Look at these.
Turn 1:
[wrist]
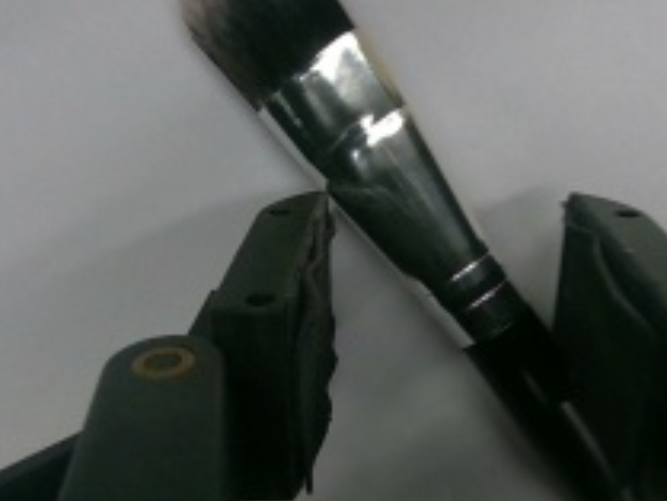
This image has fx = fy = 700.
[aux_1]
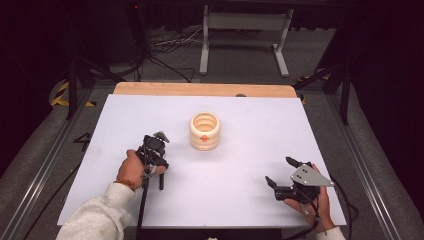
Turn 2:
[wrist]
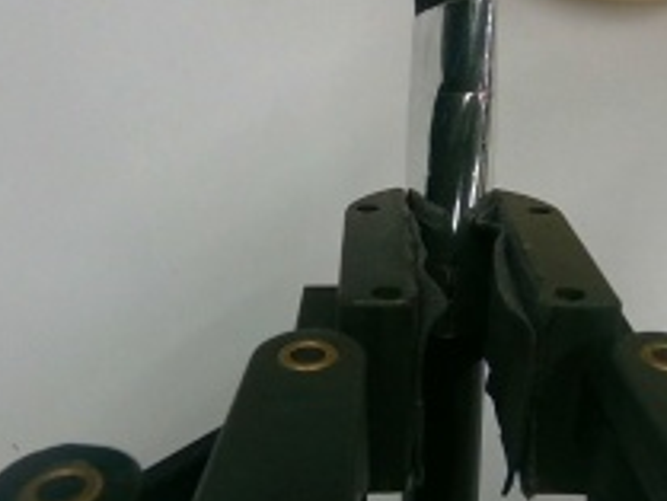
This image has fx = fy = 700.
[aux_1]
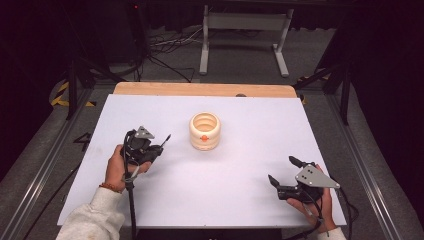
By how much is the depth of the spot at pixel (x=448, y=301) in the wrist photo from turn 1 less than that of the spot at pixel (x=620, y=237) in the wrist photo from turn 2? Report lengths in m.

0.069 m

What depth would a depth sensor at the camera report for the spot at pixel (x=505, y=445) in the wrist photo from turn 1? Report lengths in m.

0.109 m

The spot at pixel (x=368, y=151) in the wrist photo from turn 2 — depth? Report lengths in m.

0.179 m

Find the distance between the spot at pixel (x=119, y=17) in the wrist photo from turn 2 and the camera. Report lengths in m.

0.201 m

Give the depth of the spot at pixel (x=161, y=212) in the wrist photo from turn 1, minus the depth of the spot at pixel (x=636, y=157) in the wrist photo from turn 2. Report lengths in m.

-0.065 m

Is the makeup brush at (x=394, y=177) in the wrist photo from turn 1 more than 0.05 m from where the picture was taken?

yes

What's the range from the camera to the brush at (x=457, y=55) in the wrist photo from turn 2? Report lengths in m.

0.099 m

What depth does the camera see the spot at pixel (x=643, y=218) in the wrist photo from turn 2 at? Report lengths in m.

0.167 m

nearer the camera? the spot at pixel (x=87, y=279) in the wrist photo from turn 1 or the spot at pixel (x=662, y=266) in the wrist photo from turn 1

the spot at pixel (x=662, y=266) in the wrist photo from turn 1

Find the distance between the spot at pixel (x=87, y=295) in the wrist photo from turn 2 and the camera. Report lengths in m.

0.167 m

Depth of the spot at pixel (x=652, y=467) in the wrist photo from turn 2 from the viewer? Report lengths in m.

0.062 m

